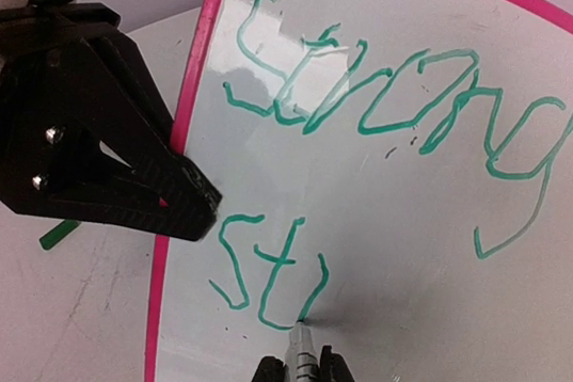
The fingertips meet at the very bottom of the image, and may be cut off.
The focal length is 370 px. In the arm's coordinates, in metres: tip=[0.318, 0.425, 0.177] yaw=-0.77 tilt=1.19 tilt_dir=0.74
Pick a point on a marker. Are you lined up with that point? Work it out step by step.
Marker: at (301, 351)
Going straight down, the gripper lands at: (307, 370)
Offset right in the picture ≈ -0.003 m
Offset up in the picture ≈ 0.006 m
Picture right, in the arm's axes = (cos(yaw), sin(yaw)) = (cos(-0.77), sin(-0.77)) = (0.718, -0.696)
Picture up, in the arm's axes = (-sin(yaw), cos(yaw)) = (0.696, 0.718)
Move = offset right * picture right + offset up * picture up = -0.003 * (0.718, -0.696) + 0.006 * (0.696, 0.718) = (0.002, 0.006) m
Target = tip + move = (0.318, 0.425) + (0.002, 0.006) = (0.320, 0.431) m
Distance to move = sqrt(0.002^2 + 0.006^2) = 0.006 m
Lined up (within 0.02 m)? 0.006 < 0.02, so yes
